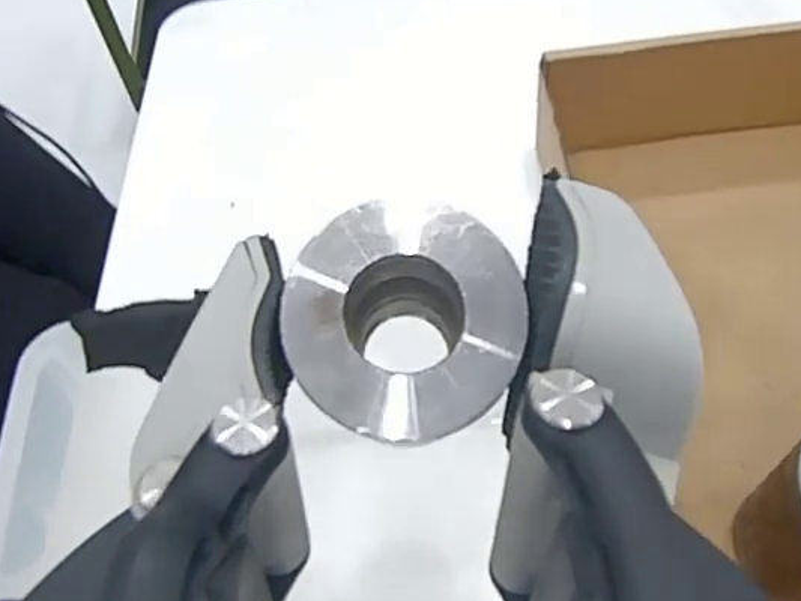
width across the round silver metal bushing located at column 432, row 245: 3.7 centimetres
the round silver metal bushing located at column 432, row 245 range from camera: 11.3 centimetres
